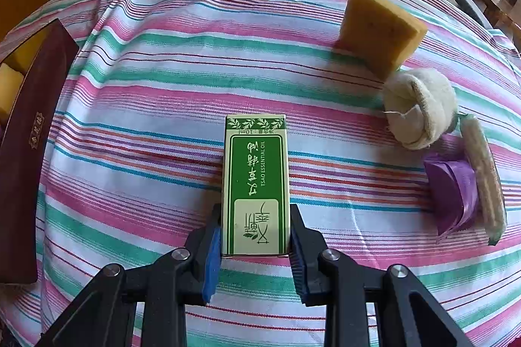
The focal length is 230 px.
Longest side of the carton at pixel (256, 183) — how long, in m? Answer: Around 0.068 m
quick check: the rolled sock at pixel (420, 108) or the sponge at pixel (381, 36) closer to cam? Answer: The rolled sock
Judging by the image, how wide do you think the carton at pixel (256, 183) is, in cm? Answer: Around 3.0 cm
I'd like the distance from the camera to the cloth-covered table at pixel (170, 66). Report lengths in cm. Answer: Around 18.0 cm
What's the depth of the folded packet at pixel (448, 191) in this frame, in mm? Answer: Around 113 mm
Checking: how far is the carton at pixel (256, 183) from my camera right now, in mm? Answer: Around 104 mm
